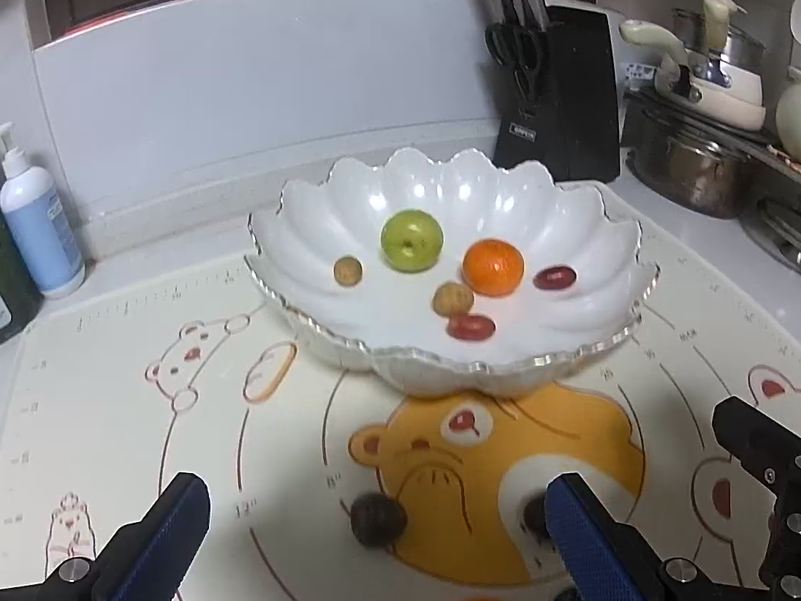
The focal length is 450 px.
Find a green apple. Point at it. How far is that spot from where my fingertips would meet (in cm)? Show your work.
Where the fingertips would meet: pixel (376, 470), depth ≈ 13.1 cm
Green apple: pixel (412, 237), depth ≈ 32.6 cm
Forward = object depth − fingertip depth = 32.6 − 13.1 = 19.5 cm
Right of the fingertips ≈ 2.7 cm
Down from the fingertips ≈ -12.0 cm
Distance = √(forward² + right² + down²) = √(19.5² + 2.7² + (-12.0)²) = 23.1 cm
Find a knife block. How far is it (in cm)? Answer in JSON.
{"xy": [566, 131], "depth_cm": 43.4}
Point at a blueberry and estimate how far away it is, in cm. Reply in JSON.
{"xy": [376, 518], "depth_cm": 19.5}
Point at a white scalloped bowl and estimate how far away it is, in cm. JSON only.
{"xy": [380, 327], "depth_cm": 30.8}
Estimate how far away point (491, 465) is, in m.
0.236
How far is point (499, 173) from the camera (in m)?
0.383
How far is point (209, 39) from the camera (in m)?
0.340
